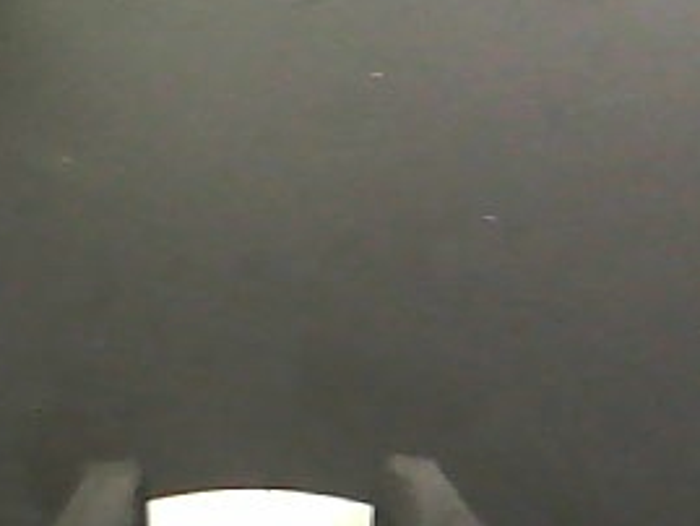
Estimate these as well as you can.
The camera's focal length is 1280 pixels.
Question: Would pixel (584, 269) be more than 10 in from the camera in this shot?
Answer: Yes.

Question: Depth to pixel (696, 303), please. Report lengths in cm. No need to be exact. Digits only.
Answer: 57

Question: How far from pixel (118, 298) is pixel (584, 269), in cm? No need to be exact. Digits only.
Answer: 21

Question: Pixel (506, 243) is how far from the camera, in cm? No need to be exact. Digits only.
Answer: 61

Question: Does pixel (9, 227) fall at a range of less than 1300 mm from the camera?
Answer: Yes.

